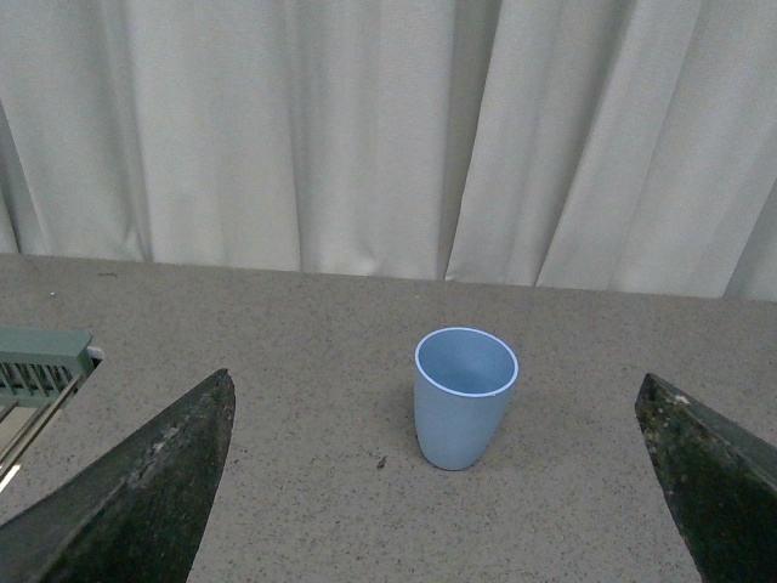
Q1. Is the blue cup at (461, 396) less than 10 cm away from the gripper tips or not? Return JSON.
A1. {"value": false}

